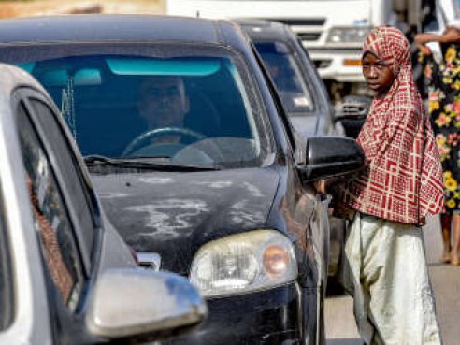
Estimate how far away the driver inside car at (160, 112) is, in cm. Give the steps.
Opposite edges: (163, 76), (163, 142)
Physical span ≈ 26.1 cm
Span in pixels = 142 - 76 = 66 px
Focal length ≈ 3480 px
Distance = focal length × physical span / span in pixels = 3480 × 26.1 / 66 = 1376.2 cm
